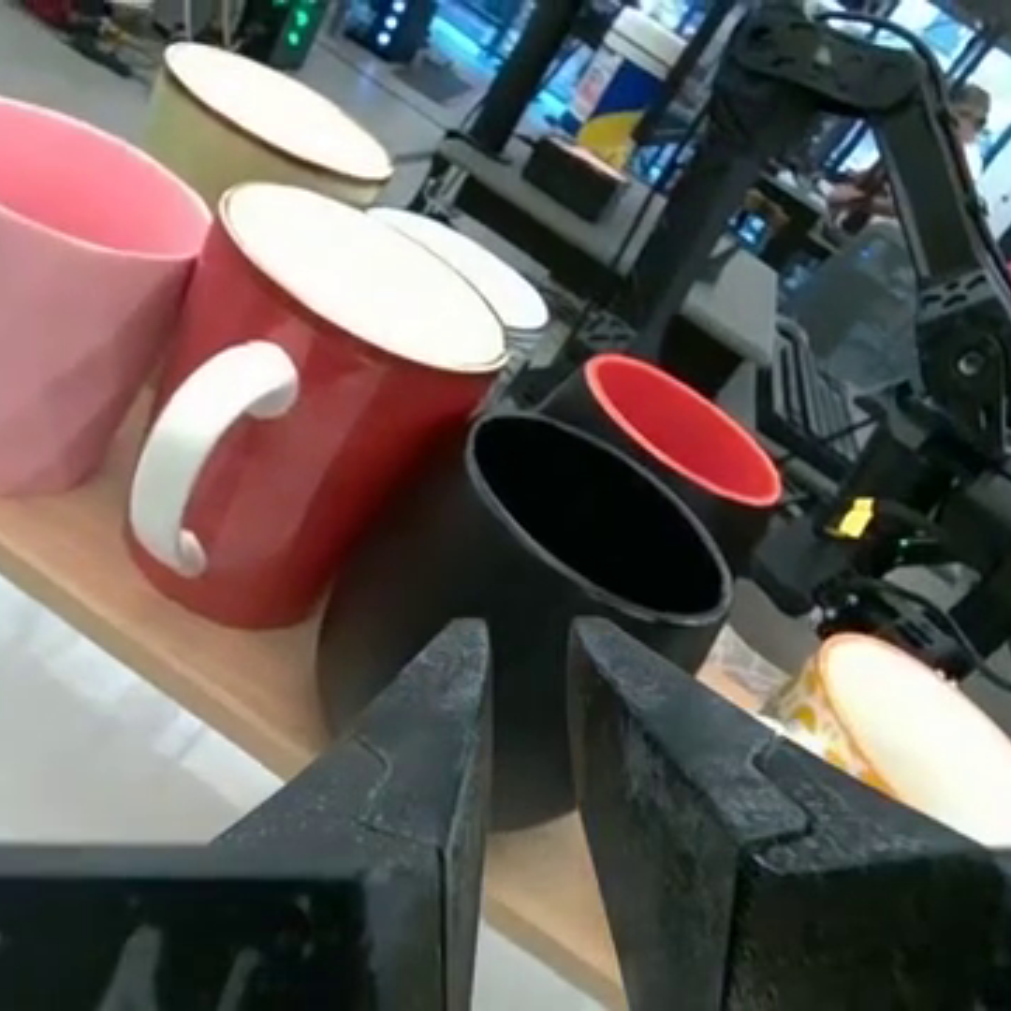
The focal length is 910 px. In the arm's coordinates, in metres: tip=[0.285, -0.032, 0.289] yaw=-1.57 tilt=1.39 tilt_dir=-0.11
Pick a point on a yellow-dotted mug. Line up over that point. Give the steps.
Yellow-dotted mug: at (869, 706)
Going straight down, the gripper lands: below the picture
Offset right in the picture ~ 0.156 m
Offset up in the picture ~ 0.112 m
Picture right, in the arm's axes = (cos(yaw), sin(yaw)) = (cos(-1.57), sin(-1.57)) = (0.001, -1.000)
Picture up, in the arm's axes = (-sin(yaw), cos(yaw)) = (1.000, 0.001)
Move = offset right * picture right + offset up * picture up = 0.156 * (0.001, -1.000) + 0.112 * (1.000, 0.001) = (0.112, -0.156) m
Goal = tip + move = (0.285, -0.032) + (0.112, -0.156) = (0.397, -0.188) m
Length of the move = sqrt(0.112**2 + (-0.156)**2) = 0.192 m
Already lined up (within 0.02 m)? 0.192 >= 0.02, so no
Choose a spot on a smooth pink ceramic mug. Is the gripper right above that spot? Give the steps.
Smooth pink ceramic mug: at (1, 388)
Going straight down, the gripper lands: below the picture
Offset right in the picture ~ -0.105 m
Offset up in the picture ~ 0.167 m
Picture right, in the arm's axes = (cos(yaw), sin(yaw)) = (cos(-1.57), sin(-1.57)) = (0.001, -1.000)
Picture up, in the arm's axes = (-sin(yaw), cos(yaw)) = (1.000, 0.001)
Move = offset right * picture right + offset up * picture up = -0.105 * (0.001, -1.000) + 0.167 * (1.000, 0.001) = (0.167, 0.105) m
Goal = tip + move = (0.285, -0.032) + (0.167, 0.105) = (0.452, 0.073) m
Length of the move = sqrt(0.167**2 + 0.105**2) = 0.197 m
Lined up (within 0.02 m)? 0.197 >= 0.02, so no
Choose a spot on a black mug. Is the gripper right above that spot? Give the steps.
Black mug: at (686, 425)
Going straight down, the gripper lands: below the picture
Offset right in the picture ~ 0.123 m
Offset up in the picture ~ 0.253 m
Picture right, in the arm's axes = (cos(yaw), sin(yaw)) = (cos(-1.57), sin(-1.57)) = (0.001, -1.000)
Picture up, in the arm's axes = (-sin(yaw), cos(yaw)) = (1.000, 0.001)
Move = offset right * picture right + offset up * picture up = 0.123 * (0.001, -1.000) + 0.253 * (1.000, 0.001) = (0.253, -0.123) m
Goal = tip + move = (0.285, -0.032) + (0.253, -0.123) = (0.538, -0.155) m
Length of the move = sqrt(0.253**2 + (-0.123)**2) = 0.281 m
Lined up (within 0.02 m)? 0.281 >= 0.02, so no
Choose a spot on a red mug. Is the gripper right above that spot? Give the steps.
Red mug: at (338, 349)
Going straight down, the gripper lands: below the picture
Offset right in the picture ~ -0.026 m
Offset up in the picture ~ 0.140 m
Picture right, in the arm's axes = (cos(yaw), sin(yaw)) = (cos(-1.57), sin(-1.57)) = (0.001, -1.000)
Picture up, in the arm's axes = (-sin(yaw), cos(yaw)) = (1.000, 0.001)
Move = offset right * picture right + offset up * picture up = -0.026 * (0.001, -1.000) + 0.140 * (1.000, 0.001) = (0.140, 0.026) m
Goal = tip + move = (0.285, -0.032) + (0.140, 0.026) = (0.425, -0.006) m
Length of the move = sqrt(0.140**2 + 0.026**2) = 0.142 m
Lined up (within 0.02 m)? 0.142 >= 0.02, so no
